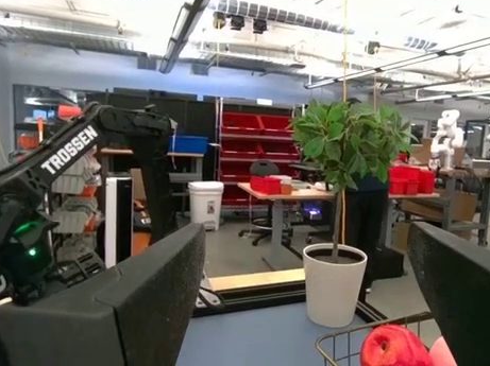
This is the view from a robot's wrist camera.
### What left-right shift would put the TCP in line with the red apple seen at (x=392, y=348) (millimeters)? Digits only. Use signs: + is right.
127

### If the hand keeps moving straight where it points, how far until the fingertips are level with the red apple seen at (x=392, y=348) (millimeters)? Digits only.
201

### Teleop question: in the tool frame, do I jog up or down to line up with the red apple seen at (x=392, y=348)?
down

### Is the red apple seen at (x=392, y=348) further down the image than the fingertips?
yes

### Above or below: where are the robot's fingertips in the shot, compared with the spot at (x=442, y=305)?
above

